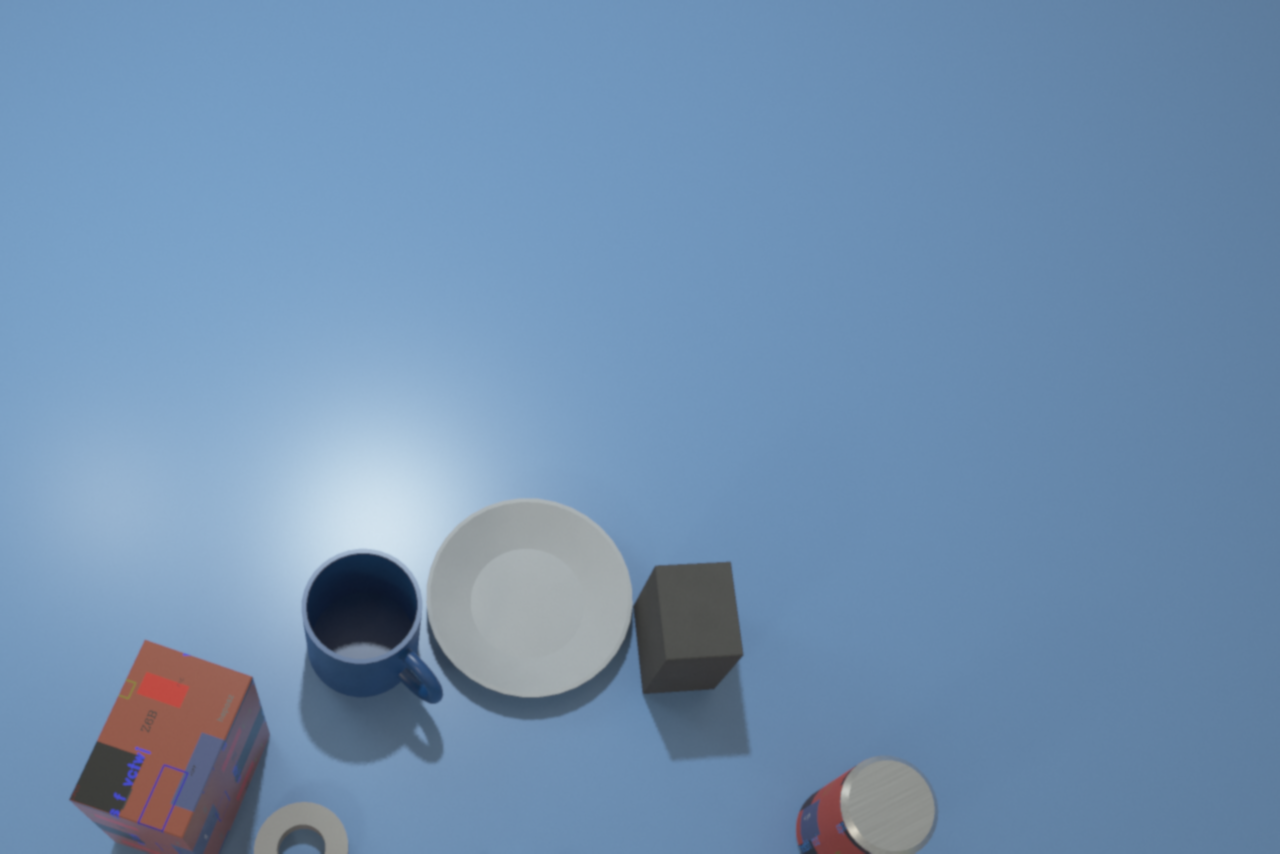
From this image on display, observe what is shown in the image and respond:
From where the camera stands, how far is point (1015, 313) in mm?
1274

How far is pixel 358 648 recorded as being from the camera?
1.061m

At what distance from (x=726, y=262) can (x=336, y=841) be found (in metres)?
0.562

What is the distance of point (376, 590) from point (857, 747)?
14.69 inches

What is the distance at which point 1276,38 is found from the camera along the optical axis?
57.25 inches

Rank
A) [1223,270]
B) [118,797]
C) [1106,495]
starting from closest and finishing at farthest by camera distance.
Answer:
[118,797], [1106,495], [1223,270]

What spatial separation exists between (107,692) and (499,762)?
0.276 m

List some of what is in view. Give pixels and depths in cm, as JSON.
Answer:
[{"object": "can", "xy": [870, 811], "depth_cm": 95.4}, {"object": "plate", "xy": [529, 597], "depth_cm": 109.7}]

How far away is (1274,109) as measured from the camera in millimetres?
1416

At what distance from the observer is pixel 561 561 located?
1.112 metres

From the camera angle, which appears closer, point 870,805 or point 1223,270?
point 870,805

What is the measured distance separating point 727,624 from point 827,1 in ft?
2.156

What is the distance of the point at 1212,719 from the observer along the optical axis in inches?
45.33

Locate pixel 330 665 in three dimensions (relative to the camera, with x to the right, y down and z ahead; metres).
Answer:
(-0.207, 0.160, 0.989)

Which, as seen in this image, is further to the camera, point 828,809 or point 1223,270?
point 1223,270

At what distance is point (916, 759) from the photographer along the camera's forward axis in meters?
1.100

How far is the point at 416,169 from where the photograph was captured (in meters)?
1.234

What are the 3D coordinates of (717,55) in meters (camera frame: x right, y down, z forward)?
(0.070, -0.336, 1.333)
